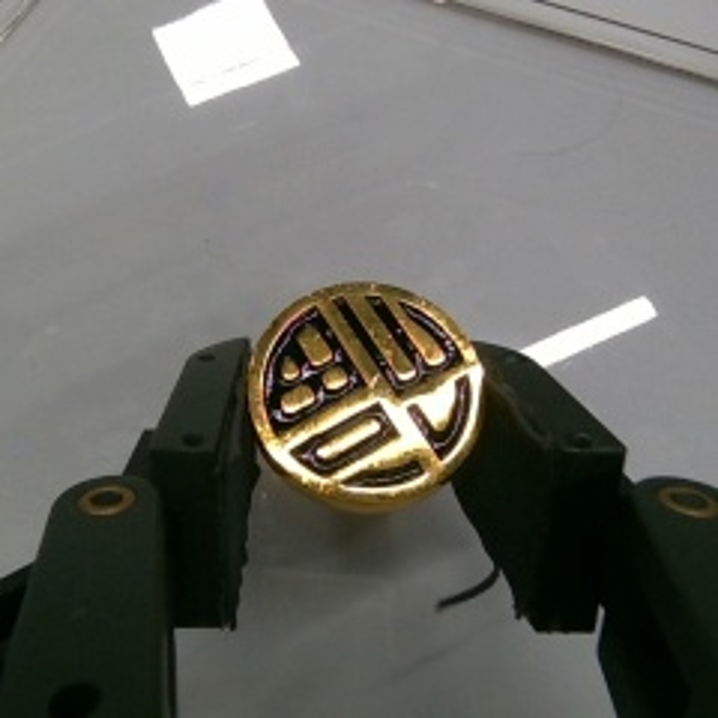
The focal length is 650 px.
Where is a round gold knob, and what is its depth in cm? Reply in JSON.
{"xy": [366, 372], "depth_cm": 9.0}
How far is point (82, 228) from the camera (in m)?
0.147
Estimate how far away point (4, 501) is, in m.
0.123
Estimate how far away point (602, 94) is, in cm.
16.1
